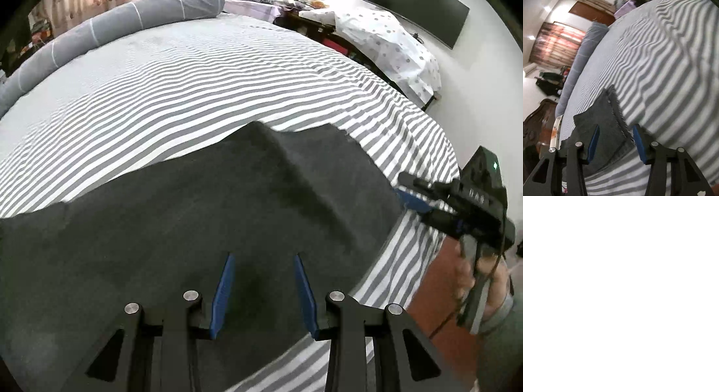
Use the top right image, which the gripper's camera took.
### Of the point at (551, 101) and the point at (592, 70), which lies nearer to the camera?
The point at (592, 70)

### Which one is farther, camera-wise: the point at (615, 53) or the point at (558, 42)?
The point at (558, 42)

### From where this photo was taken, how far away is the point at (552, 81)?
210 cm

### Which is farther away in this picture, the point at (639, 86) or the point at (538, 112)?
The point at (538, 112)

